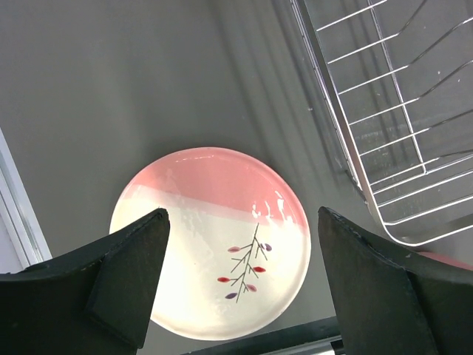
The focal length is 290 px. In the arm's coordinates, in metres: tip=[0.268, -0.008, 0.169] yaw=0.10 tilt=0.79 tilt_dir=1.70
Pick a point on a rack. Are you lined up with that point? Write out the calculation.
Rack: pixel (399, 111)
Where the gripper would land if lowered vertically: (248, 184)
Offset right in the picture ≈ 0.151 m
Offset up in the picture ≈ 0.073 m
Picture right, in the arm's axes = (cos(yaw), sin(yaw)) = (cos(0.10), sin(0.10)) = (0.995, 0.100)
Picture up, in the arm's axes = (-sin(yaw), cos(yaw)) = (-0.100, 0.995)
Move = offset right × picture right + offset up × picture up = 0.151 × (0.995, 0.100) + 0.073 × (-0.100, 0.995) = (0.143, 0.088) m
Target = tip + move = (0.268, -0.008) + (0.143, 0.088) = (0.411, 0.080) m
Length of the move = √(0.143² + 0.088²) = 0.168 m
Lined up (within 0.02 m)? 0.168 ≥ 0.02, so no
